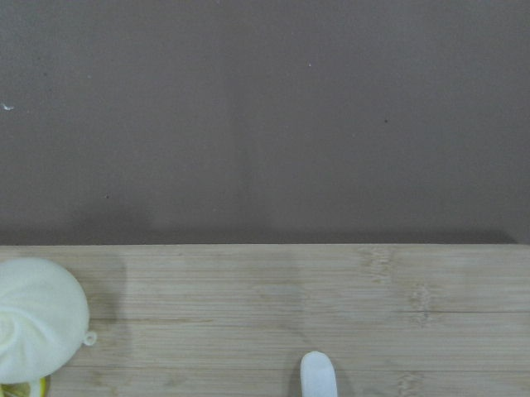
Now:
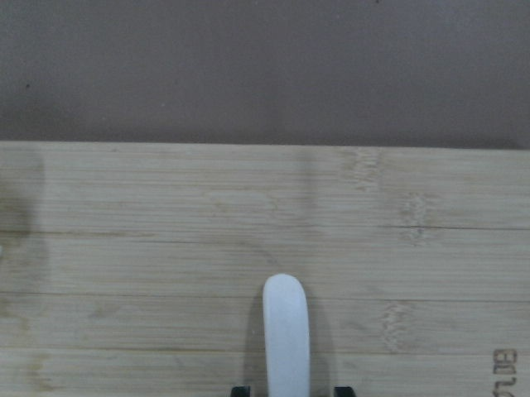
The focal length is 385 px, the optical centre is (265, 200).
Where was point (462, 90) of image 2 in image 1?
[460, 191]
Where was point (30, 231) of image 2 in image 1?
[116, 319]
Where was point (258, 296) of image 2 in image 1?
[296, 369]
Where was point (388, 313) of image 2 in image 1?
[402, 382]
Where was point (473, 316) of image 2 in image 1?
[471, 383]
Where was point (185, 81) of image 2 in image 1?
[231, 190]
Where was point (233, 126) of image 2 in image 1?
[271, 226]
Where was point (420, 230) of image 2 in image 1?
[426, 314]
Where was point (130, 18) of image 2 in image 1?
[186, 141]
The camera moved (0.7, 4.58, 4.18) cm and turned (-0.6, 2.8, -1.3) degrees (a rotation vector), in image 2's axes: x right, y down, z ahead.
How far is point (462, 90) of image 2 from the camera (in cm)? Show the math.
In image 1: (460, 191)
Lens distortion: small
Without the rotation = (460, 191) rotated by (0.6, -2.8, 1.3) degrees = (437, 191)
Parallax in y = 191 - 90 = 101 px
Pixels from centre = 191 - 200 = -9 px
Depth = (focal length * move down - pixels from centre * move ahead) / parallax = (385 * 4.58 - (-9) * 4.18) / 101 = (1763.3 - (-37.62)) / 101 = 1800.92 / 101 = 17.8 cm
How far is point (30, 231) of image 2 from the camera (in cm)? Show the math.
In image 1: (116, 319)
Lens distortion: small
Without the rotation = (116, 319) rotated by (0.6, -2.8, 1.3) degrees = (92, 313)
Parallax in y = 313 - 231 = 82 px
Pixels from centre = 313 - 200 = 113 px
Depth = (focal length * move down - pixels from centre * move ahead) / parallax = (385 * 4.58 - 113 * 4.18) / 82 = (1763.3 - 472.34) / 82 = 1290.96 / 82 = 15.7 cm
